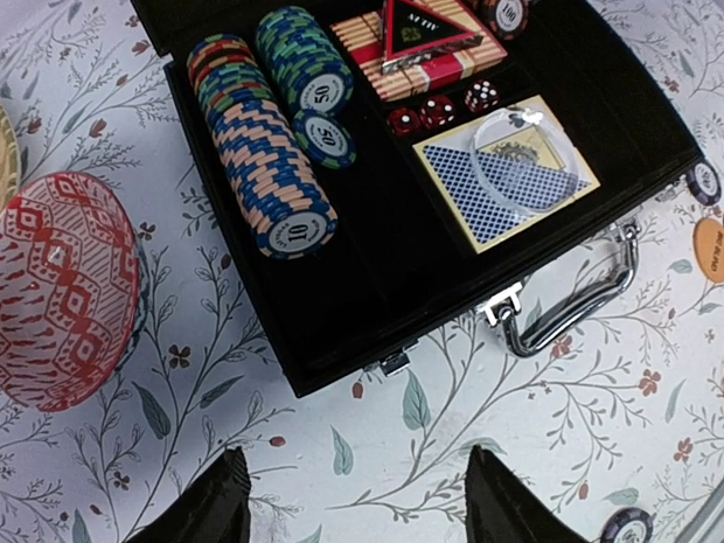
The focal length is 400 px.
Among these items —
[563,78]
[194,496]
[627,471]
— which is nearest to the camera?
[194,496]

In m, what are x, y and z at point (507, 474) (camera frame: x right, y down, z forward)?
(0.032, 0.045, 0.076)

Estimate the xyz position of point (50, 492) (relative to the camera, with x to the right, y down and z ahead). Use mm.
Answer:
(-199, 143, 174)

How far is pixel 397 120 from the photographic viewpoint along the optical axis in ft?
0.661

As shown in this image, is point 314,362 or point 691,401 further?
point 691,401

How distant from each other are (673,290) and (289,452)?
10.14 inches

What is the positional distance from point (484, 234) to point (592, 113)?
0.424ft

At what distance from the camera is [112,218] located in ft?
0.579

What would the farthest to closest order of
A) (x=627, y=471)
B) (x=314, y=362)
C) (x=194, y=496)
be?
(x=627, y=471), (x=314, y=362), (x=194, y=496)

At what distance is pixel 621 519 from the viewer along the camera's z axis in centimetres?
17.5

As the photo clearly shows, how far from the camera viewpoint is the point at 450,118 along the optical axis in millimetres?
207

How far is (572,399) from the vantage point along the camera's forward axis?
0.195m

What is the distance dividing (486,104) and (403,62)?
5.3 centimetres

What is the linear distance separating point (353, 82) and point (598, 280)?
0.183m

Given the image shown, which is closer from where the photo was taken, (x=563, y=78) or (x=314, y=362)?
(x=314, y=362)

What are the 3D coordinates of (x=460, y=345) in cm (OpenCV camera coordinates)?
(5.1, 3.8, 20.0)

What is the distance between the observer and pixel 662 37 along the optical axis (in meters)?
0.258

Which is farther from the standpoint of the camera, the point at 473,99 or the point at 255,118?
the point at 473,99

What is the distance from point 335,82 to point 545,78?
0.145 m

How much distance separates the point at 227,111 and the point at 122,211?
0.070m

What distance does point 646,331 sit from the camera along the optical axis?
8.01 inches

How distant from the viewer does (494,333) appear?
202 mm

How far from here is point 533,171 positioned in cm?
19.0
